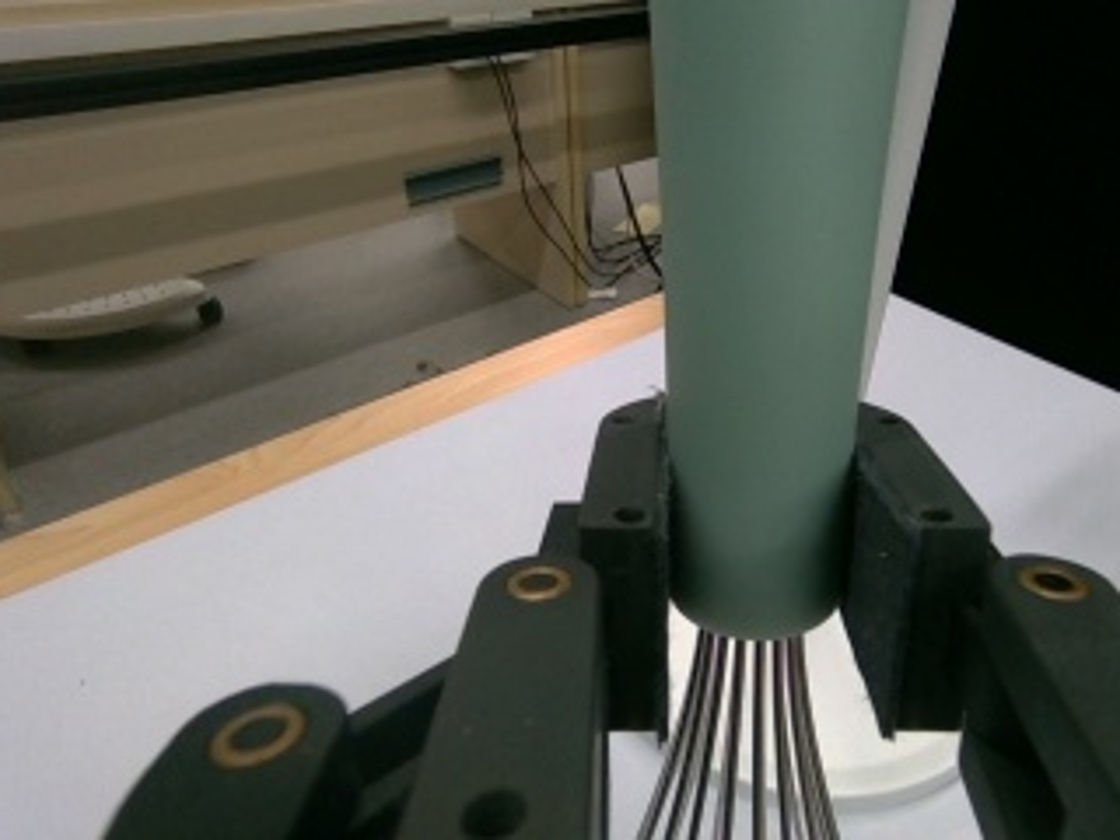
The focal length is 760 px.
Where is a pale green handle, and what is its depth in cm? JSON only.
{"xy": [775, 68], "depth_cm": 6.8}
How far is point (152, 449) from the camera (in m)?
1.415
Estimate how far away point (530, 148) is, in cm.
158.6
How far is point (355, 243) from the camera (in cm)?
212.4
